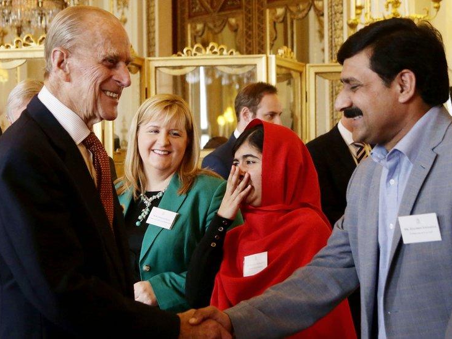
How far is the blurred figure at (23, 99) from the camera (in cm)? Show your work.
Endpoints: (41, 81), (8, 122)
Physical size: about 28.5 cm
Size in the image = sqrt((41 - 8)^2 + (122 - 81)^2) = 53 px
Focal length: about 730 px
Distance from the camera = focal length * physical size / size in the image = 730 * 28.5 / 53 = 392.5 cm
